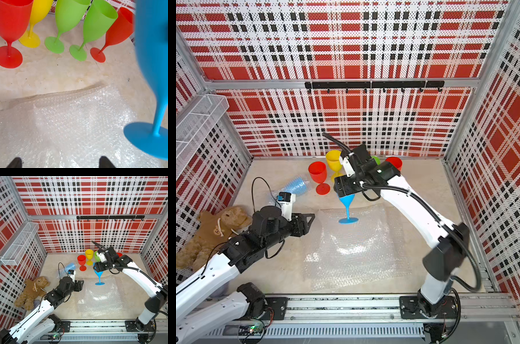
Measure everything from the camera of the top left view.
How much distance separates the camera from pixel (x=73, y=134)? Reply in plain English. 0.307 metres or so.
Which is nearer in depth, pixel (x=85, y=136) or pixel (x=145, y=100)? Reply in plain English. The nearer one is pixel (x=85, y=136).
I'm trying to figure out how much farther back pixel (x=47, y=60) is than pixel (x=11, y=143). Any idea? Reply in plain English. Pixel (x=47, y=60) is 0.166 metres farther back.
